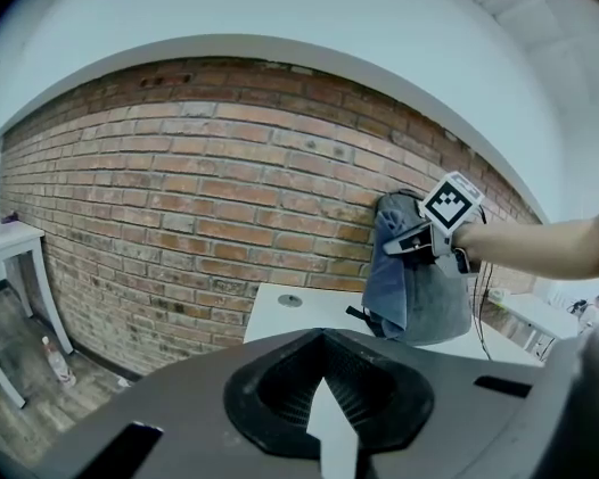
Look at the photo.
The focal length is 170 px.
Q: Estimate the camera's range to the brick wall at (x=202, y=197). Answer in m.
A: 0.475 m
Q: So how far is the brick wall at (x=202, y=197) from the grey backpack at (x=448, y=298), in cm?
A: 68.9 cm
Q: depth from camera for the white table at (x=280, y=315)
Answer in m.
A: 0.384 m
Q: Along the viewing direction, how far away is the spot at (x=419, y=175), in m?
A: 0.510 m
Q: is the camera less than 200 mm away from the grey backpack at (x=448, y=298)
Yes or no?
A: no
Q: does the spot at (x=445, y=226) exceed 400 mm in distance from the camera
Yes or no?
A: no
